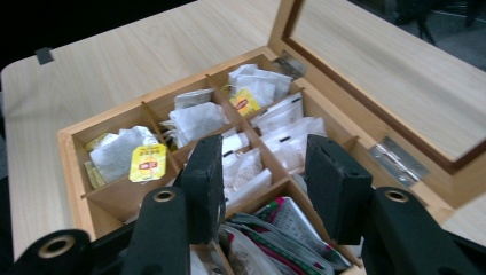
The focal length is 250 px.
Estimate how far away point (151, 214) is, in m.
0.061
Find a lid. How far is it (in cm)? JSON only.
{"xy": [418, 87], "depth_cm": 34.1}
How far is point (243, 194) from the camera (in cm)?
18.1
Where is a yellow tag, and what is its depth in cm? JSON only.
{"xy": [147, 169], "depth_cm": 19.5}
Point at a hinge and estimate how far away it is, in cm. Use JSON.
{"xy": [399, 163], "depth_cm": 19.1}
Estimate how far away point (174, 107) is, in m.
0.261
